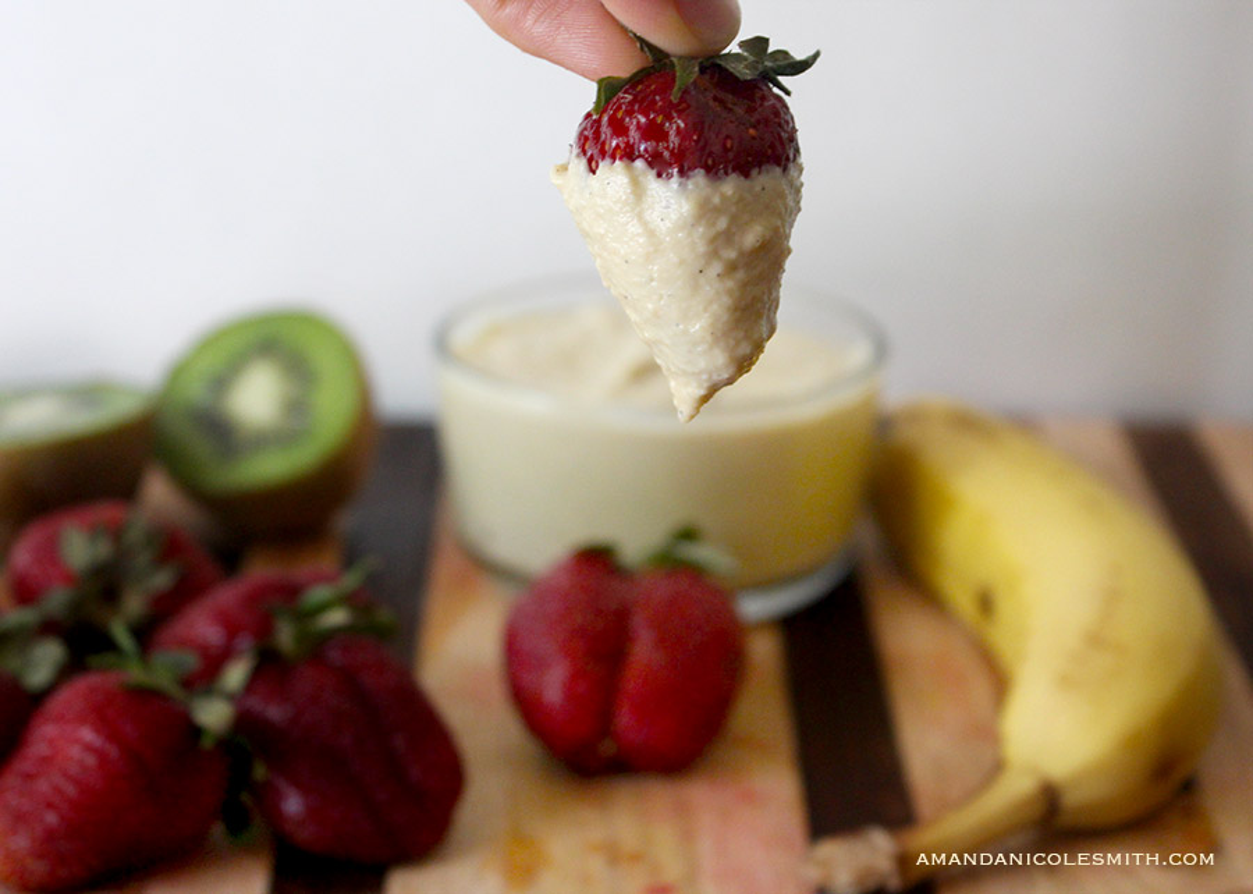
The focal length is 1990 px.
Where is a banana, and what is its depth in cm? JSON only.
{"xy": [1047, 635], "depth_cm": 41.4}
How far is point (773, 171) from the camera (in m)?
0.31
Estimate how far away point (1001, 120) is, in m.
0.53
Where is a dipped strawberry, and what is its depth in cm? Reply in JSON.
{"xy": [692, 208], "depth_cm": 31.1}
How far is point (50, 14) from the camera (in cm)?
52.7
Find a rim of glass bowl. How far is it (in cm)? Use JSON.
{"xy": [589, 293], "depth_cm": 50.3}
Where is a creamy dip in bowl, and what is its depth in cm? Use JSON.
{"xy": [629, 451], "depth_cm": 44.5}
